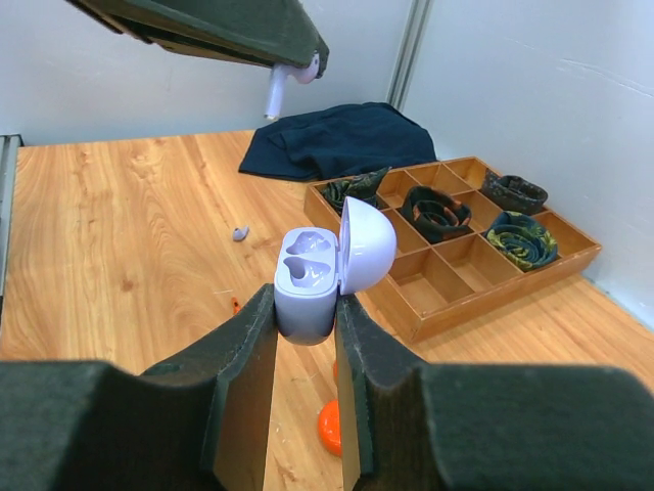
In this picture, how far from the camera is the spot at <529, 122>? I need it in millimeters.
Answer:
640 millimeters
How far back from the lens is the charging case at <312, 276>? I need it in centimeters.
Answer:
13.3 centimeters
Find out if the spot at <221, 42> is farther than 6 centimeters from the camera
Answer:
yes
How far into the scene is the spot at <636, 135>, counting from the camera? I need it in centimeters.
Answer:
51.4 centimeters
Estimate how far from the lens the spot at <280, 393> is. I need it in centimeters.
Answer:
37.3 centimeters
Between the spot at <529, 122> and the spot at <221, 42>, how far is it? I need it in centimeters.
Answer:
63.3 centimeters
